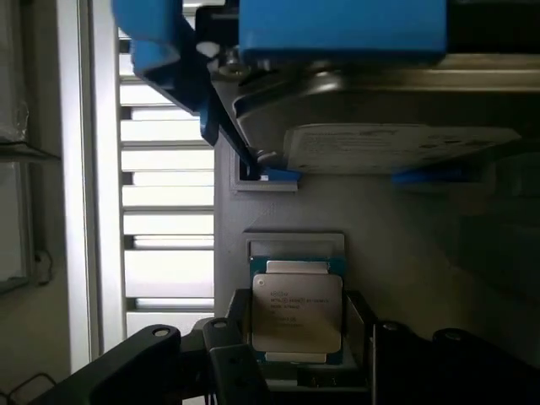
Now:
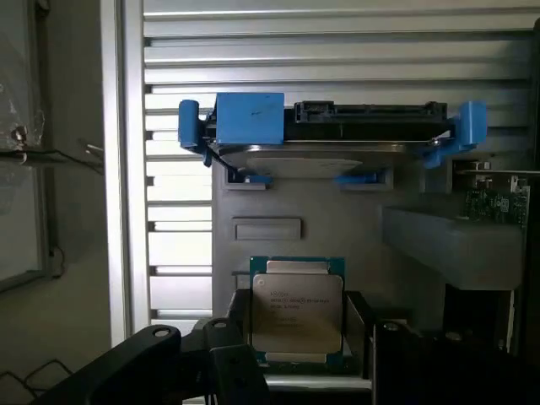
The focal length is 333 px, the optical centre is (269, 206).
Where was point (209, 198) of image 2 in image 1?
[211, 203]
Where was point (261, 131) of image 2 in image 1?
[381, 13]
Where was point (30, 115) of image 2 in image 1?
[13, 107]
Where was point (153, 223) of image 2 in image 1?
[131, 237]
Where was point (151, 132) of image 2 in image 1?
[129, 109]
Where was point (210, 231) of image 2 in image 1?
[212, 249]
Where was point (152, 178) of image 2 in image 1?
[130, 174]
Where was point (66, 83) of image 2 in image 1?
[53, 73]
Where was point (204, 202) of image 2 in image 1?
[203, 209]
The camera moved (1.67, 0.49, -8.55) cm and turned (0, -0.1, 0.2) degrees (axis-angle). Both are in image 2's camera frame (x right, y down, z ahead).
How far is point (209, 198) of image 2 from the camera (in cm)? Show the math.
Same point in image 1: (211, 203)
Lens distortion: small
Without the rotation = (211, 203) rotated by (0, 0.1, -0.2) degrees = (212, 203)
Shift in y = 203 - 198 = 5 px, too small to triangulate
Depth by eye: about 28.9 cm
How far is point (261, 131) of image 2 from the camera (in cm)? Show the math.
Same point in image 1: (381, 13)
Lens distortion: small
Without the rotation = (381, 13) rotated by (0, 0.1, -0.2) degrees = (381, 12)
Shift in x = 381 - 261 = 120 px
Pixels from centre = 381 - 269 = 112 px
Depth = (focal length * move right - pixels from centre * move ahead) / shift = (333 * 1.67 - 112 * (-8.55)) / 120 = (556.11 - (-957.6)) / 120 = 1513.71 / 120 = 12.6 cm
